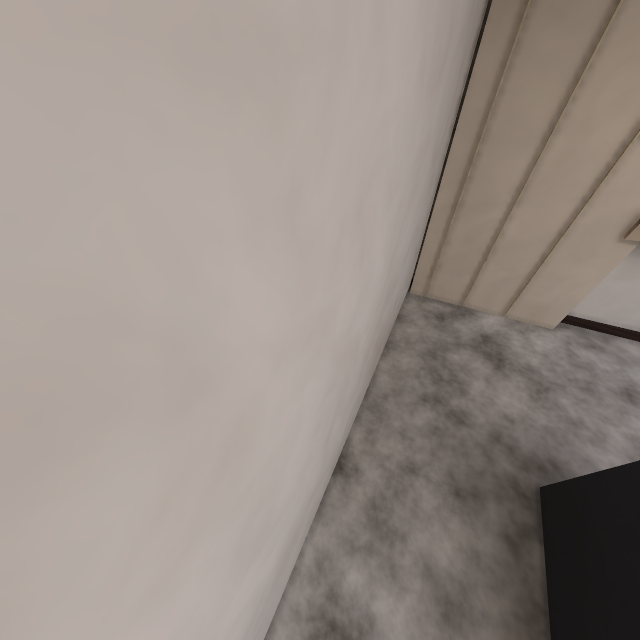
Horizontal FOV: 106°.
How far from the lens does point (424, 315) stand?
7.911ft

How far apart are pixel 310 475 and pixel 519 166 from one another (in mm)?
2219

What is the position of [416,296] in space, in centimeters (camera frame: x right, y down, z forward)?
(106.3, -25.9, 261.0)

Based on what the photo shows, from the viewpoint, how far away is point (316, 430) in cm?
76.2

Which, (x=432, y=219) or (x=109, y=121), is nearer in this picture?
(x=109, y=121)

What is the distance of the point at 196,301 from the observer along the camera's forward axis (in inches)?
8.10

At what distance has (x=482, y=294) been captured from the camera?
228.1cm

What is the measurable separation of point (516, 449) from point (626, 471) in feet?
2.059

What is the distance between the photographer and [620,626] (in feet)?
2.711

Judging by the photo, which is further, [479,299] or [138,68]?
[479,299]

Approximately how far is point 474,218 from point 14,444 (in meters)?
2.419

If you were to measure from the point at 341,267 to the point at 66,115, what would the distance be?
16.89 inches

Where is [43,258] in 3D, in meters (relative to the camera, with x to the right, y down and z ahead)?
(-0.137, -0.031, 0.118)

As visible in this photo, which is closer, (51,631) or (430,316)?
(51,631)

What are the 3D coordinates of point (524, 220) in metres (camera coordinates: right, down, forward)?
(1.516, -0.738, 1.757)

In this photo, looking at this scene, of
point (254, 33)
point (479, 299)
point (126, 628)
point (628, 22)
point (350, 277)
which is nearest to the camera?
point (254, 33)

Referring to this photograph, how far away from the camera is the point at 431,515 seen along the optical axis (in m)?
1.359

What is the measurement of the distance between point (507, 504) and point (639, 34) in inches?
96.27

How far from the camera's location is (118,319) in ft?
0.511

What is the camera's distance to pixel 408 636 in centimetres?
108.0

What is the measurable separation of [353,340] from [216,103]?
0.744 metres

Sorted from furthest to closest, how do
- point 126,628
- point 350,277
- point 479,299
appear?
point 479,299 > point 350,277 > point 126,628

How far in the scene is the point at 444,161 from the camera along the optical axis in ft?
6.128
